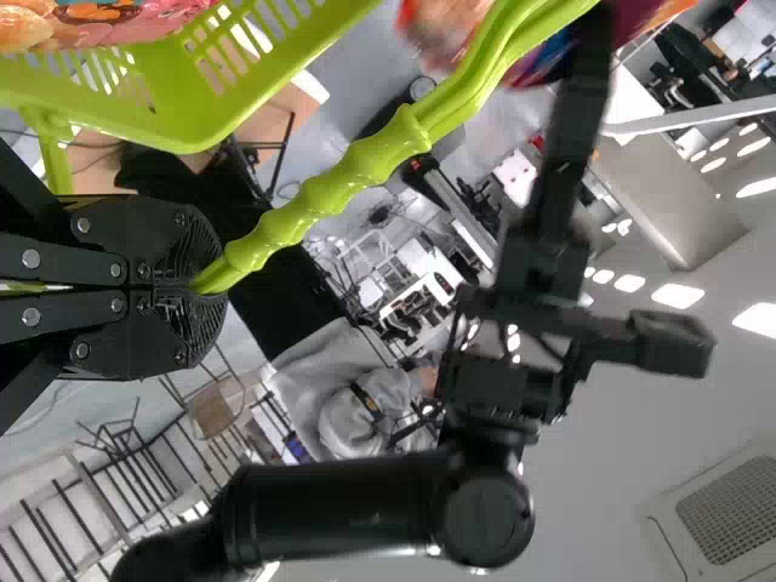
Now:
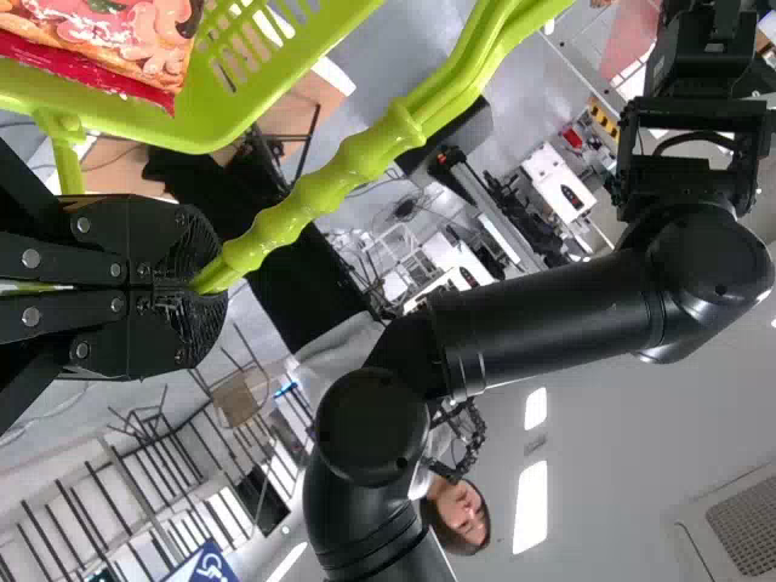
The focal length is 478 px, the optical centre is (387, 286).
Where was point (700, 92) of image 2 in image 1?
moved
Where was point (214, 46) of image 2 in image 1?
[191, 56]
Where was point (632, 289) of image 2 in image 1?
moved
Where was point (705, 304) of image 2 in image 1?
moved
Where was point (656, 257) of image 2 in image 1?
moved
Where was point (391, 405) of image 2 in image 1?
moved
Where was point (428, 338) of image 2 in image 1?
moved
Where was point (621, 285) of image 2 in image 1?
moved
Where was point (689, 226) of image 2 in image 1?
moved
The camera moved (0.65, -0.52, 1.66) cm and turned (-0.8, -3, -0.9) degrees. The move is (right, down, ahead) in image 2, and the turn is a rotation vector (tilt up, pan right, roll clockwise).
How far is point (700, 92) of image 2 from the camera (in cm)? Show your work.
In image 1: it moved, so can't triangulate
Depth by eye ≈ 36.3 cm
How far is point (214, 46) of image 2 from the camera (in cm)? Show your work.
In image 1: (191, 56)
Lens distortion: small
Without the rotation = (191, 56) rotated by (0.8, 3, 0.9) degrees = (222, 50)
Parallax in x = 222 - 214 = 8 px, too small to triangulate
Depth by eye ≈ 42.1 cm
